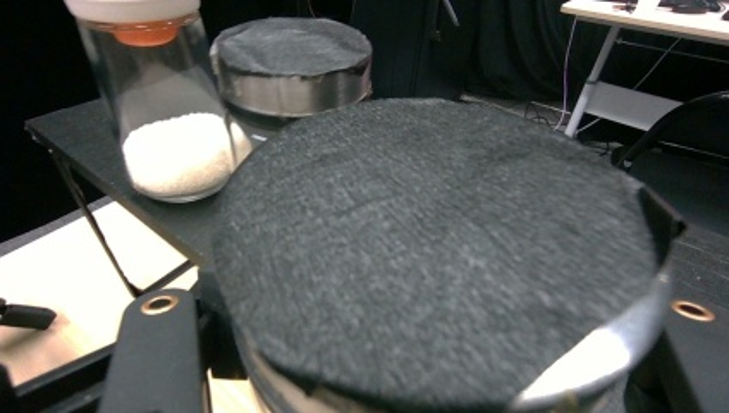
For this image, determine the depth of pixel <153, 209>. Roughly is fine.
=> Close to 220 mm.
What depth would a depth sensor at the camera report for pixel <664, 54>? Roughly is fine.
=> Pixel <664, 54> sits about 1529 mm away.
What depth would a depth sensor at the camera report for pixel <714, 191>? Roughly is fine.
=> Looks like 962 mm.
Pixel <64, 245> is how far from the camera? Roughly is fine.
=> Depth: 483 mm.
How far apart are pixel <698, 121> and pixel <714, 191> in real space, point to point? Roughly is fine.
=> Straight line: 366 mm.
